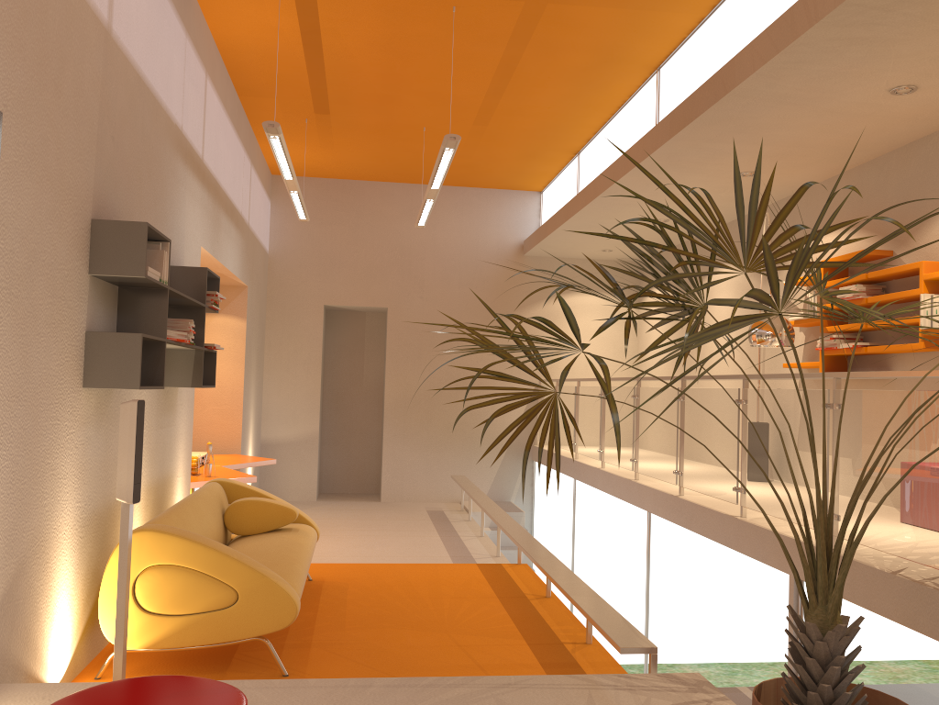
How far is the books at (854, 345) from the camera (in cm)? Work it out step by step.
Edges: (837, 348), (870, 345)
Actual size ≈ 24.8 cm
Size in the image = √((870 − 837)² + (348 − 345)²) = 33 px
Focal length ≈ 810 px
Depth = focal length × actual size ÷ size in the image = 810 × 24.8 ÷ 33 = 608.7 cm
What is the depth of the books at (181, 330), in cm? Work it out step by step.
Edges: (166, 328), (195, 332)
Actual size ≈ 17.6 cm
Size in the image = √((195 − 166)² + (332 − 328)²) = 29 px
Depth = focal length × actual size ÷ size in the image = 810 × 17.6 ÷ 29 = 491.6 cm
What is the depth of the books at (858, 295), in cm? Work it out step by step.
Edges: (838, 297), (884, 293)
Actual size ≈ 34.7 cm
Size in the image = √((884 − 838)² + (297 − 293)²) = 46 px
Depth = focal length × actual size ÷ size in the image = 810 × 34.7 ÷ 46 = 611.0 cm
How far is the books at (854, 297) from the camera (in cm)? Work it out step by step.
Edges: (839, 298), (867, 295)
Actual size ≈ 20.4 cm
Size in the image = √((867 − 839)² + (298 − 295)²) = 28 px
Depth = focal length × actual size ÷ size in the image = 810 × 20.4 ÷ 28 = 590.1 cm
